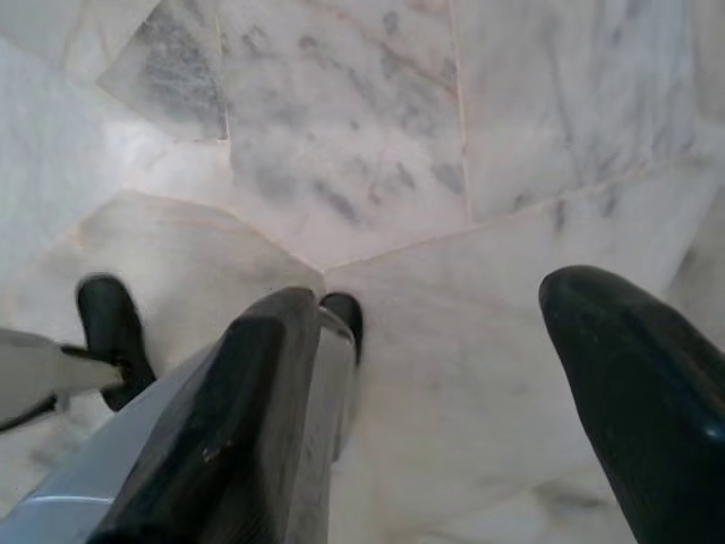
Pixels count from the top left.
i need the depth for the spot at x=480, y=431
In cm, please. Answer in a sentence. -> From where the picture was taken, the spot at x=480, y=431 is about 65.0 cm away.
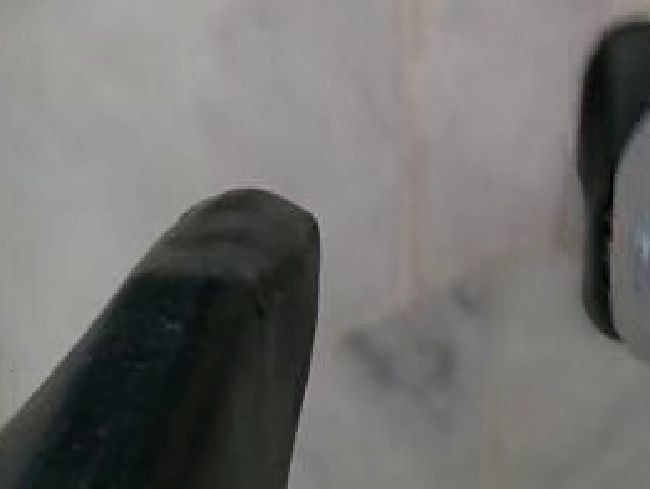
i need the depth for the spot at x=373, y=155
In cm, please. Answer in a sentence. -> From where the picture was taken, the spot at x=373, y=155 is about 62.2 cm away.
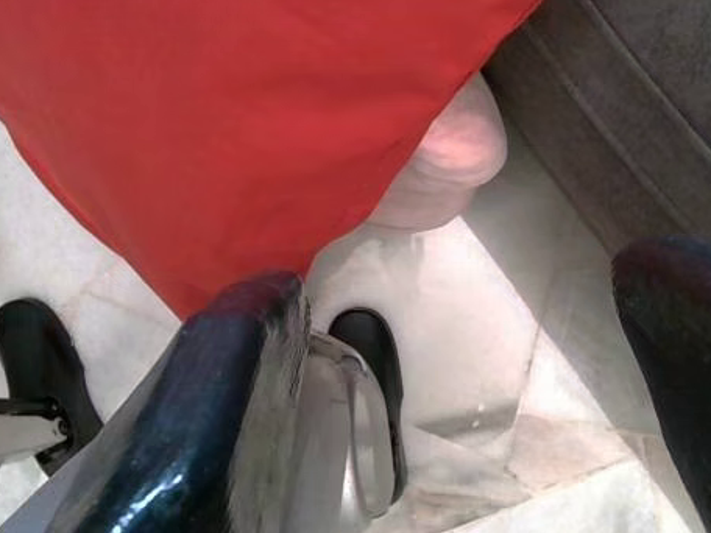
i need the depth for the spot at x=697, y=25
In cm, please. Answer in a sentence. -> From where the picture was taken, the spot at x=697, y=25 is about 20.1 cm away.
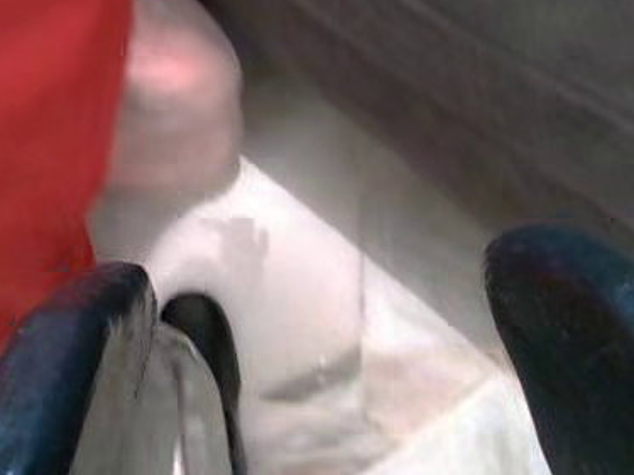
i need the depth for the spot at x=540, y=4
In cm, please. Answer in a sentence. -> From where the picture was taken, the spot at x=540, y=4 is about 21.8 cm away.
